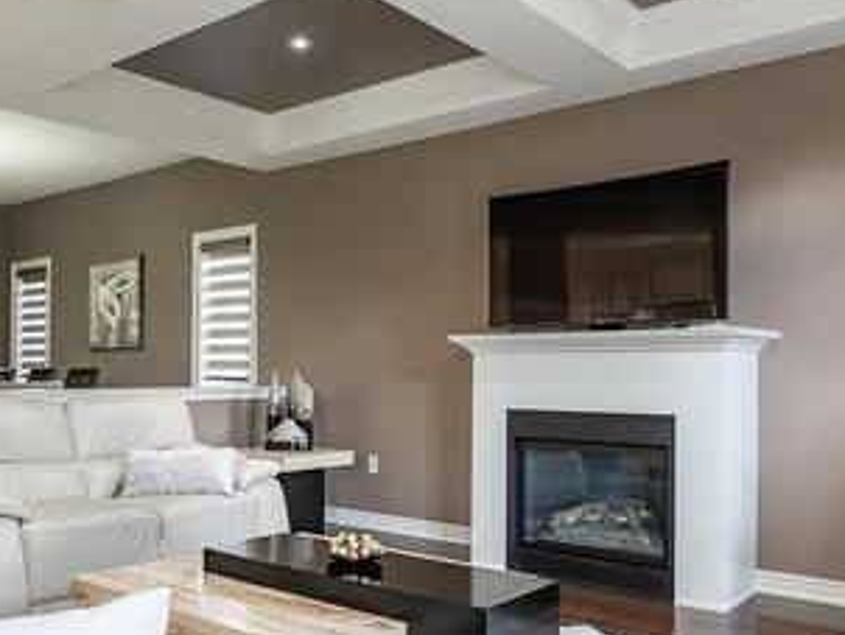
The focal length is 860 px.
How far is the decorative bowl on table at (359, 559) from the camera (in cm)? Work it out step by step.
Endpoints: (328, 552), (384, 552)
Physical span ≈ 18.5 cm
Span in pixels = 384 - 328 = 56 px
Distance = focal length × physical span / span in pixels = 860 × 18.5 / 56 = 284.1 cm
